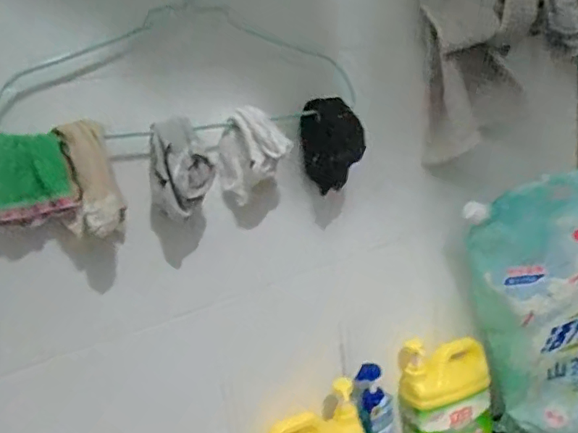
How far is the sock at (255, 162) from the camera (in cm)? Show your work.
Opposite edges: (280, 129), (222, 188)
Physical size ≈ 10.0 cm
Size in pixels = √((280 − 222)² + (188 − 129)²) = 83 px
Focal length ≈ 550 px
Depth = focal length × physical size ÷ size in pixels = 550 × 10.0 ÷ 83 = 66.3 cm
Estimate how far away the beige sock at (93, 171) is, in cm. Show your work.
Opposite edges: (83, 119), (98, 237)
Physical size ≈ 12.3 cm
Size in pixels = √((98 − 83)² + (237 − 119)²) = 119 px
Depth = focal length × physical size ÷ size in pixels = 550 × 12.3 ÷ 119 = 56.8 cm
